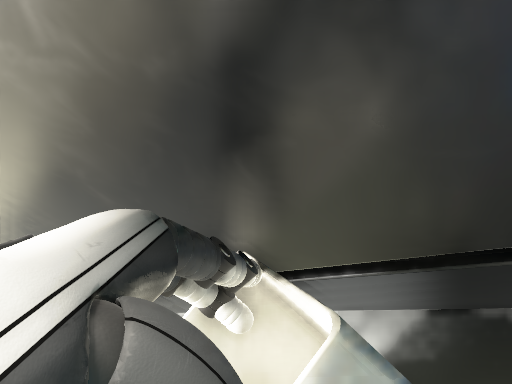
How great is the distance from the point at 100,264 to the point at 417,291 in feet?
0.747

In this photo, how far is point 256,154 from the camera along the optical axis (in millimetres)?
169

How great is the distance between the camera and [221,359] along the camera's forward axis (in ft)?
0.296

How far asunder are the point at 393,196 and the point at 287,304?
120 millimetres

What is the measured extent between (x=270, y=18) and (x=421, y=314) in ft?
0.779

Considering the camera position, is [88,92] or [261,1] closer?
[261,1]

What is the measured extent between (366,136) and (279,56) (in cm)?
4.0

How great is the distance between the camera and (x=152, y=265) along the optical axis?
10.9 cm

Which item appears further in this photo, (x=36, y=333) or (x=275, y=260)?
(x=275, y=260)

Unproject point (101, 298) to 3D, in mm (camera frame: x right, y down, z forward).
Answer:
(-33, 23, 90)

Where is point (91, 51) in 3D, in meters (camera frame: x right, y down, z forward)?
(-0.059, -0.050, 0.152)

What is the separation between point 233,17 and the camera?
122mm

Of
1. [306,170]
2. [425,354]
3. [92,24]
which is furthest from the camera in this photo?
[425,354]

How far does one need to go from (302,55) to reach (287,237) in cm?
11.0

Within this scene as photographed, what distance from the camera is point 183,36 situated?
13.3 centimetres

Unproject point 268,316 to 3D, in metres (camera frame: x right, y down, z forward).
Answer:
(0.007, 0.074, 0.253)

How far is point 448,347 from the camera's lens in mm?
260

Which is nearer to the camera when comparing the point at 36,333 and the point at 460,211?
the point at 36,333

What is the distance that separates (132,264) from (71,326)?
0.103 ft

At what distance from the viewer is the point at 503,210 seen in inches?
5.86

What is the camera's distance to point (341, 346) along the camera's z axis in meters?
0.153

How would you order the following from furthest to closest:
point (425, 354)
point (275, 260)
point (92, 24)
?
point (425, 354) → point (275, 260) → point (92, 24)

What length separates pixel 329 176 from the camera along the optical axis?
0.541 feet
